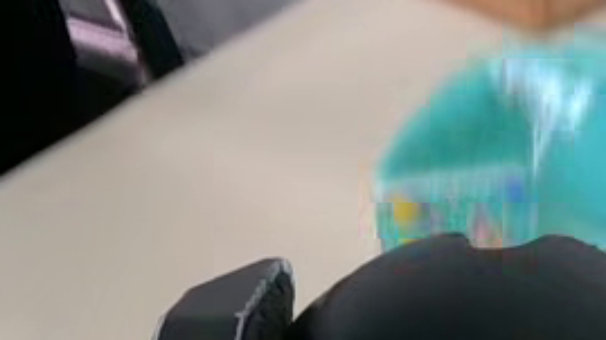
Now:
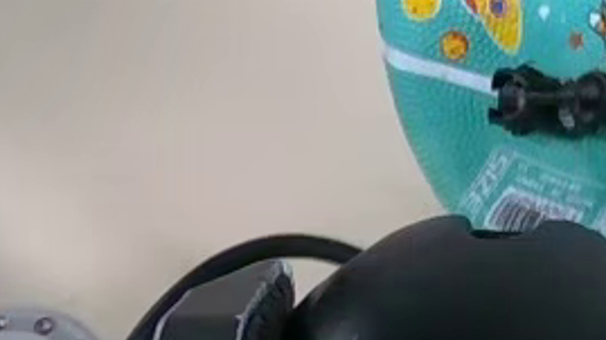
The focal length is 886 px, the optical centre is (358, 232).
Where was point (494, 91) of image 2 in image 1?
hidden
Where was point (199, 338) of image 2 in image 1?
on the gripper
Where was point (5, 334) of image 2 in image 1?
out of view
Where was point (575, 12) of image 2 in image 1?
hidden
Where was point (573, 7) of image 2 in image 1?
hidden
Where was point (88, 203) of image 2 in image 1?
out of view
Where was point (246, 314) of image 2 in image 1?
on the gripper
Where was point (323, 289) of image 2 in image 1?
on the gripper
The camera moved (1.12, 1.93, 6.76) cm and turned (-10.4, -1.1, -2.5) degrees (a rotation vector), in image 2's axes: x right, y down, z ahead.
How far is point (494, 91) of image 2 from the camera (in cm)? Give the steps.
Match in image 1: hidden, so can't triangulate
Depth ≈ 26.4 cm
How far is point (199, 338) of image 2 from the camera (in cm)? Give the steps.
Match in image 1: it moves with the camera, so can't triangulate
Depth ≈ 7.5 cm
